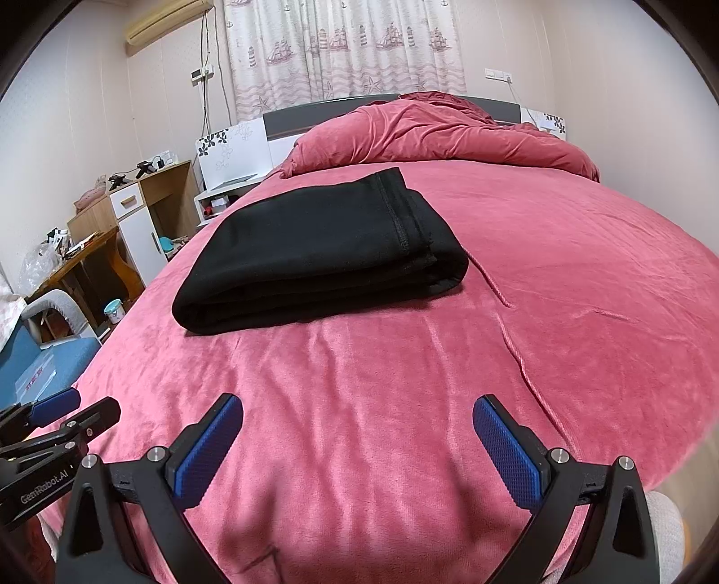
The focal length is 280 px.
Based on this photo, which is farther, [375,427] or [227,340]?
[227,340]

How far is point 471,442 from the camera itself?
0.15 meters

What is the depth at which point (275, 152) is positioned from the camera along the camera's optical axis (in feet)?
5.18

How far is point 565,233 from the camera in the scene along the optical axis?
0.35 metres

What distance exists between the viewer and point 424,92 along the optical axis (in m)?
1.35

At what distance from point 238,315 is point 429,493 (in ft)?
0.76

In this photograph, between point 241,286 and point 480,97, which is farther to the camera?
point 480,97

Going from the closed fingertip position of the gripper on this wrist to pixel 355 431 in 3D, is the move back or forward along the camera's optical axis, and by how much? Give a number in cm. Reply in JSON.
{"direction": "forward", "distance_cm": 3.9}

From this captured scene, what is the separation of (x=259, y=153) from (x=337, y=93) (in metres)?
0.67

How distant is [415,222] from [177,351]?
279 millimetres

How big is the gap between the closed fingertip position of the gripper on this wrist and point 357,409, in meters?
0.06

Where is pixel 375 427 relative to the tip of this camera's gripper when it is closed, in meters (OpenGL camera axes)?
(0.010, -0.039, -0.040)

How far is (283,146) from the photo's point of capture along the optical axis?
1.55 metres

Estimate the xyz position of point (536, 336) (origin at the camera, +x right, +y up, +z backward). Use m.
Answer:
(0.158, -0.021, -0.207)

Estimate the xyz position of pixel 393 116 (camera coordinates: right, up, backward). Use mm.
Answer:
(160, 876, -1003)

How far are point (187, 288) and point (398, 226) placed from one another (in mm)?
219

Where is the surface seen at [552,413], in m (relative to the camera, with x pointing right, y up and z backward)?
(0.135, -0.070, -0.148)

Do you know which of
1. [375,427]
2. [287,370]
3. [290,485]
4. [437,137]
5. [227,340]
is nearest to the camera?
[290,485]

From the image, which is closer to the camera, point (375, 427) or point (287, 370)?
point (375, 427)

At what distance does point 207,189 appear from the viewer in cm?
167.4

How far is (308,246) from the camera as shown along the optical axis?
24.9 centimetres

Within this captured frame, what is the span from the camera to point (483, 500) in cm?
11.8

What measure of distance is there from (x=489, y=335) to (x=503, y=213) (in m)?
0.33

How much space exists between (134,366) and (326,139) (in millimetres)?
1085

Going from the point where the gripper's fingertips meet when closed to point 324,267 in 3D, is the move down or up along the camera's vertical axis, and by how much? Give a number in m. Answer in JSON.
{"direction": "up", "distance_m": 0.075}

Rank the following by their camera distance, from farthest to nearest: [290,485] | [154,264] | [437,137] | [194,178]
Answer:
[194,178], [154,264], [437,137], [290,485]

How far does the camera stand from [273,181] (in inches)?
41.91
